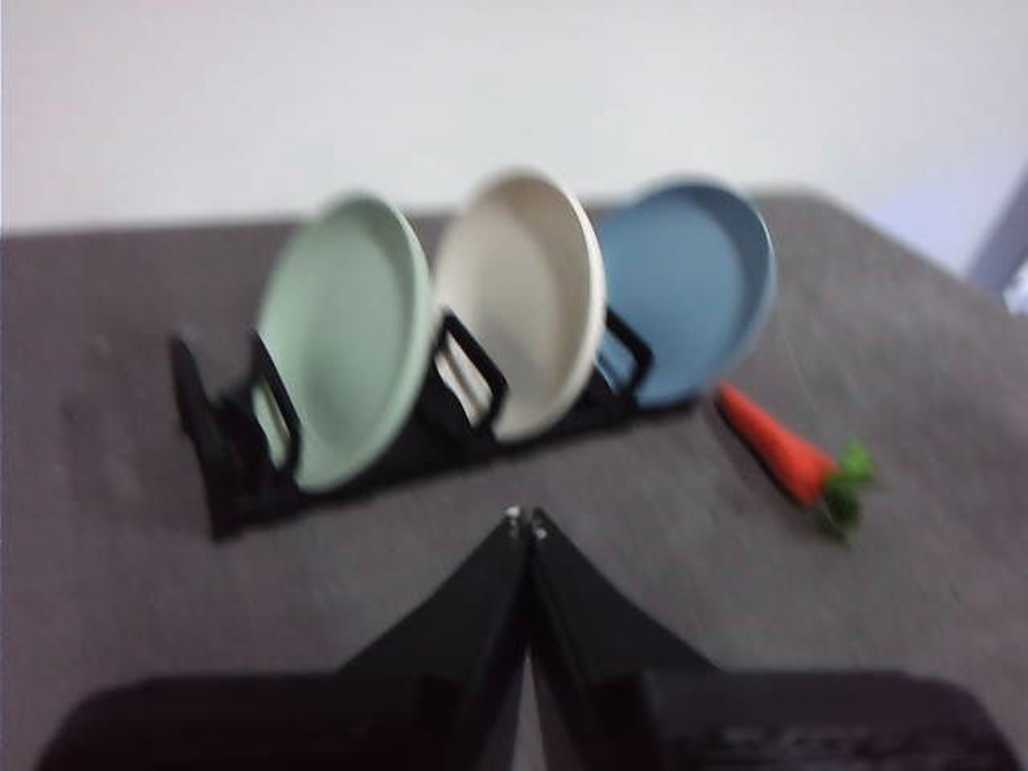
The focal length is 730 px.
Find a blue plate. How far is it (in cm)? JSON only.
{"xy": [686, 252], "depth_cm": 62.0}
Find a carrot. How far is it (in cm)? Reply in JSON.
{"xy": [823, 482], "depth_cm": 55.4}
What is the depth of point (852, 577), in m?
0.533
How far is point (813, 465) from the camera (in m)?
0.569
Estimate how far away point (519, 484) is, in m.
0.545
